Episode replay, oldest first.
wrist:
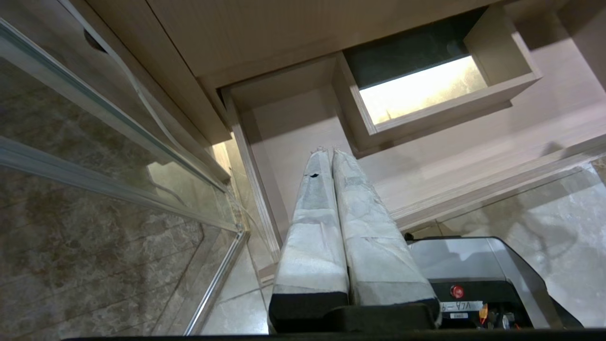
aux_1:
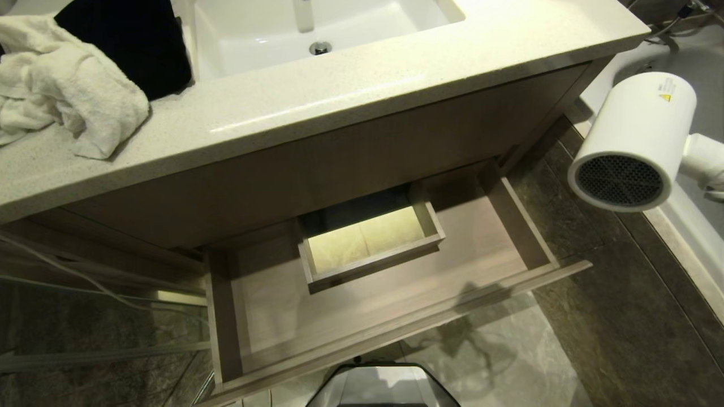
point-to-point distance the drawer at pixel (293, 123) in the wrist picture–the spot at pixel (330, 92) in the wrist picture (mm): 122
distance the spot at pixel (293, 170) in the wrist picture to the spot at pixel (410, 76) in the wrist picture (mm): 412
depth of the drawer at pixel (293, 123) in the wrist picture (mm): 732
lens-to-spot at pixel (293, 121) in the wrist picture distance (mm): 733
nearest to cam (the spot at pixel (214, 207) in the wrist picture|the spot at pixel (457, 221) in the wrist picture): spot at pixel (214, 207) in the wrist picture
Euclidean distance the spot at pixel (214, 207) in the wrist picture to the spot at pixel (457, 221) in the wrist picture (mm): 731
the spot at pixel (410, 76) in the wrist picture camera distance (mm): 810
